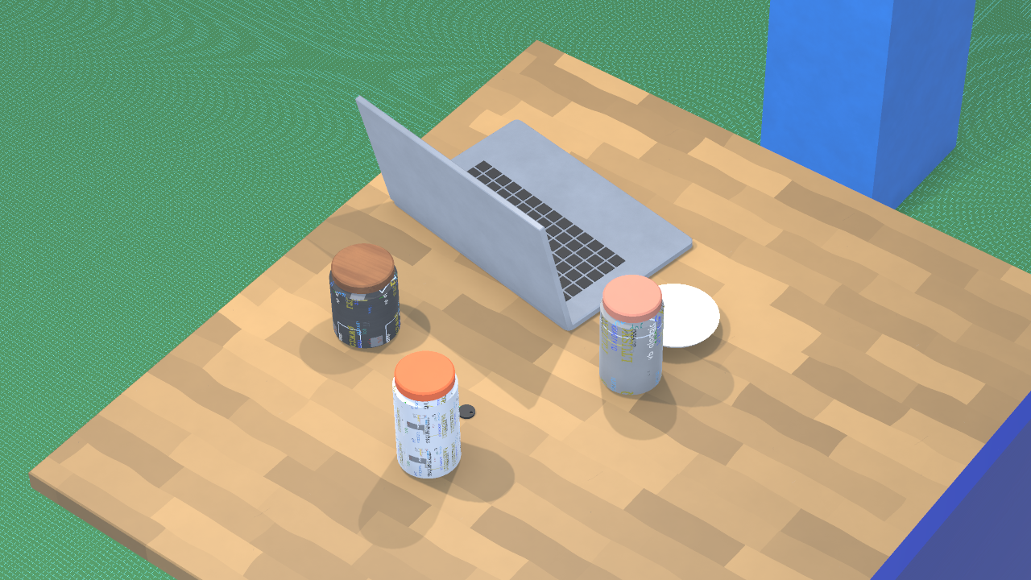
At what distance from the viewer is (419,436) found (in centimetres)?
308.0

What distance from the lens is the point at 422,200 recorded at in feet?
11.09

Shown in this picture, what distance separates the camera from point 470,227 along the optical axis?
3.31m

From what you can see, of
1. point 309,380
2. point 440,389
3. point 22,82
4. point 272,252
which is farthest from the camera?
point 22,82

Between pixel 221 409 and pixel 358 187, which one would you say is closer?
pixel 221 409

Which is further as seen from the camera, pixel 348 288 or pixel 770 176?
pixel 770 176

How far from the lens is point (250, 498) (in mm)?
3121

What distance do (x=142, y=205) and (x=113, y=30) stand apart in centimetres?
50.1

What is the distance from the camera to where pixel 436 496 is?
311.9cm

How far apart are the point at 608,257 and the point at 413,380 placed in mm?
433

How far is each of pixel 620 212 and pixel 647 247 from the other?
0.243ft

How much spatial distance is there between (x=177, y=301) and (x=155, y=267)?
0.10 meters

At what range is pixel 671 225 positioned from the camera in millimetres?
3424

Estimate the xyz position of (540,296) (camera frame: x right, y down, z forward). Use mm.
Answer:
(31, 7, 3289)

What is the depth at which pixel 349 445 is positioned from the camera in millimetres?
3177

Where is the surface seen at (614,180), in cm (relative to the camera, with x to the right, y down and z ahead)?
(13.0, -14.4, 350.4)

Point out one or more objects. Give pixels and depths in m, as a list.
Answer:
- bowl [687,315]: 3.319 m

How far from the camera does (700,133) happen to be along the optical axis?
356.7 cm
